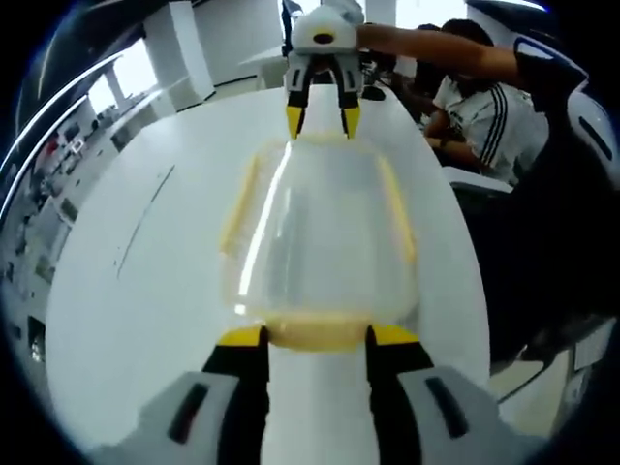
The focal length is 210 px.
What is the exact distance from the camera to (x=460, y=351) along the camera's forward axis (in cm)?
15.0

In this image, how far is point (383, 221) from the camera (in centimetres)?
24.5

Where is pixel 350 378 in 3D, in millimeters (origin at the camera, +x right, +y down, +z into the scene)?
(34, 140, 156)

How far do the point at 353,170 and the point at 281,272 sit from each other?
0.19m

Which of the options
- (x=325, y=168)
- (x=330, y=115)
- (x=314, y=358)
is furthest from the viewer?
(x=330, y=115)

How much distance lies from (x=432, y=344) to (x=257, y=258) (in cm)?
22.0

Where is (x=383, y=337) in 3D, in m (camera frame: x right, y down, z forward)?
(0.035, 0.054, 0.089)

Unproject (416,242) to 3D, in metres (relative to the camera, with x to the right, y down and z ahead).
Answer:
(0.126, 0.013, 0.230)

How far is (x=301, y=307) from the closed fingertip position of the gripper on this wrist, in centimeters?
7.7

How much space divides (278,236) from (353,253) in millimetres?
91

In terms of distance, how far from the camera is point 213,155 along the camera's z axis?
37.6 cm

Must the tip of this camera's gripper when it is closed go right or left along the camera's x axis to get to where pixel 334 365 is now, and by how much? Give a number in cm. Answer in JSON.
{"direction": "right", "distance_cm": 2.2}

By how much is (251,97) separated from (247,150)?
38.1cm

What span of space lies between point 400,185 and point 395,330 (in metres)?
0.24

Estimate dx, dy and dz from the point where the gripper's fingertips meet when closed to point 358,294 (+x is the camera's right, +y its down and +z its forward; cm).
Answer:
(4.8, 1.4, 7.5)

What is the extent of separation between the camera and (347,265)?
21.8 cm

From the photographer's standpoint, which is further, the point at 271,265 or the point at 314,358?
the point at 271,265

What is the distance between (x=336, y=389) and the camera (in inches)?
5.93

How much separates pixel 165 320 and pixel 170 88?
415.2 cm

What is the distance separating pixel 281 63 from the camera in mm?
1613

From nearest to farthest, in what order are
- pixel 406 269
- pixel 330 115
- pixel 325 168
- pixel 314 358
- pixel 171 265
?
pixel 314 358, pixel 406 269, pixel 171 265, pixel 325 168, pixel 330 115

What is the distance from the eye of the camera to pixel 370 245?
0.23 m

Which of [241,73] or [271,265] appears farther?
[241,73]

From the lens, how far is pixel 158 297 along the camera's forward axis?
21.2 centimetres

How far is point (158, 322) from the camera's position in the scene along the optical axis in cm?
19.3

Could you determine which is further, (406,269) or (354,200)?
(354,200)

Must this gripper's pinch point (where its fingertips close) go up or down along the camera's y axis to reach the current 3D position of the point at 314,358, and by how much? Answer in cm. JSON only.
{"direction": "down", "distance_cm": 7.3}
